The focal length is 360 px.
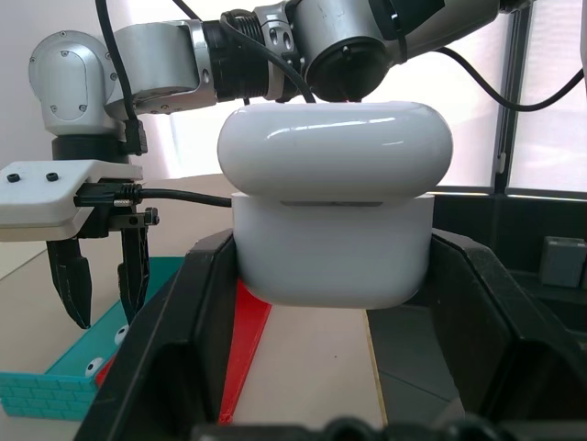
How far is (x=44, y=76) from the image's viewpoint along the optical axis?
229mm

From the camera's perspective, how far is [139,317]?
6.4cm

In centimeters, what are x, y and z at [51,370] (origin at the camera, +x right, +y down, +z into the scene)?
(-16.7, 10.3, 24.6)

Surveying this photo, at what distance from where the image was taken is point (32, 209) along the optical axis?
6.80 inches

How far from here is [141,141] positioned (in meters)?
0.27

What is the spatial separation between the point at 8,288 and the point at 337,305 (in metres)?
0.42

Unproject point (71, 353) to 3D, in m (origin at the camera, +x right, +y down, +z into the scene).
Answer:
(-0.160, 0.096, 0.259)

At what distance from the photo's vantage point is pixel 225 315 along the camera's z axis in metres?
0.08

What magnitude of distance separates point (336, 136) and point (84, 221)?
0.607 feet

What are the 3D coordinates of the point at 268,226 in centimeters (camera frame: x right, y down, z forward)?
(-0.6, 0.1, 8.6)

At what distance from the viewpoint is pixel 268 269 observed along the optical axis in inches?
3.52

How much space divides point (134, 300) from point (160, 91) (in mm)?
148

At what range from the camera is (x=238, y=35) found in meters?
0.25

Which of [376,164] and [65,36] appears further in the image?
[65,36]

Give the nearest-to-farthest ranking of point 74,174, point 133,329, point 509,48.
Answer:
point 133,329, point 74,174, point 509,48

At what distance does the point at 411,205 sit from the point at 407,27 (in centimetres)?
22.7

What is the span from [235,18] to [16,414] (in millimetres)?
298

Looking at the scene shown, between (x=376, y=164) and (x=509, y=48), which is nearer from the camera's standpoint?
(x=376, y=164)

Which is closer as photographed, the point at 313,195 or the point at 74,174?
the point at 313,195

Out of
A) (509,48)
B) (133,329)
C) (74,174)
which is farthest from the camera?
(509,48)

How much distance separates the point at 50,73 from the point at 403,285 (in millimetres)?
256

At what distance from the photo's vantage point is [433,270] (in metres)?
0.09

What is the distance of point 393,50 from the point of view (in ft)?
0.87
